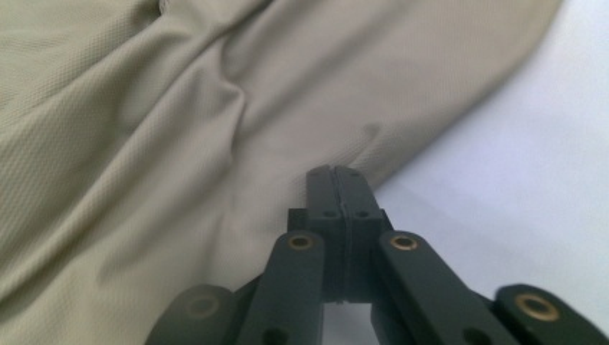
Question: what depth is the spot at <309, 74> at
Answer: 12.3 cm

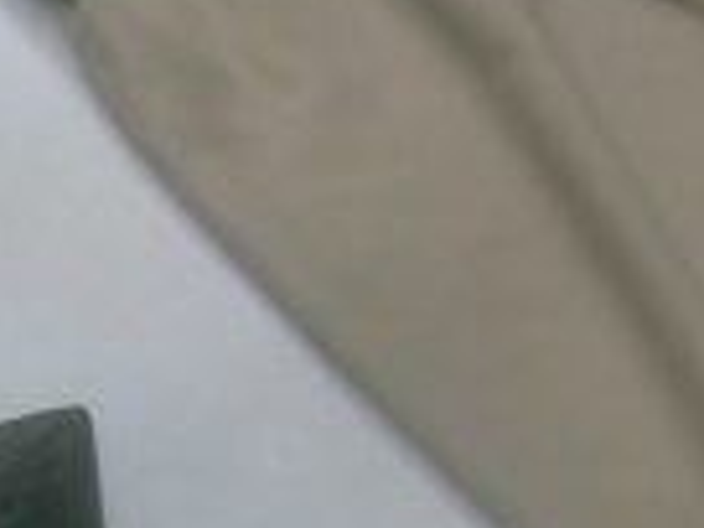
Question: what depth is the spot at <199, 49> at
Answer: 25.9 cm

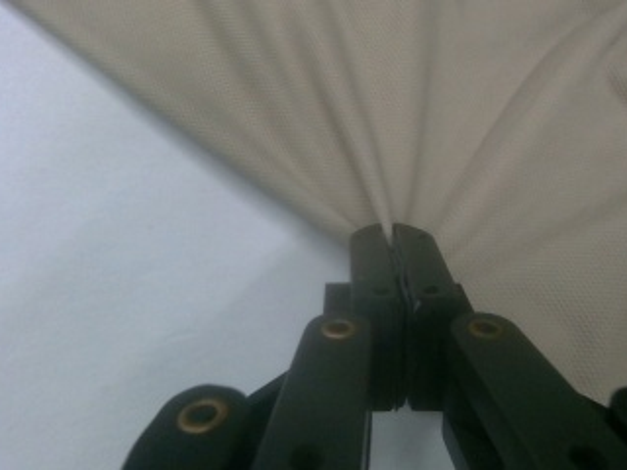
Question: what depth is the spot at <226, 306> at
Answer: 12.3 cm

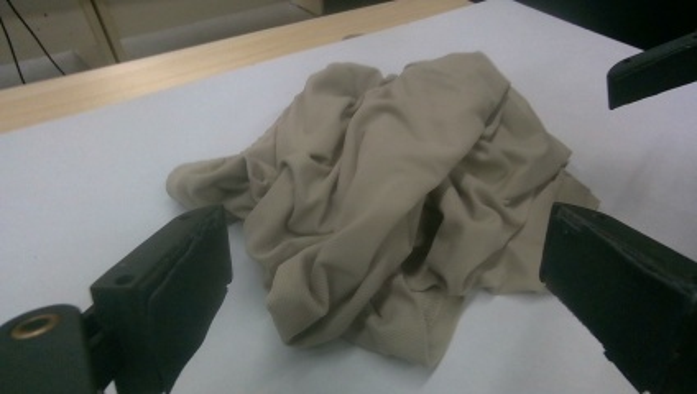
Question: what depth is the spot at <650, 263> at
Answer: 6.5 cm

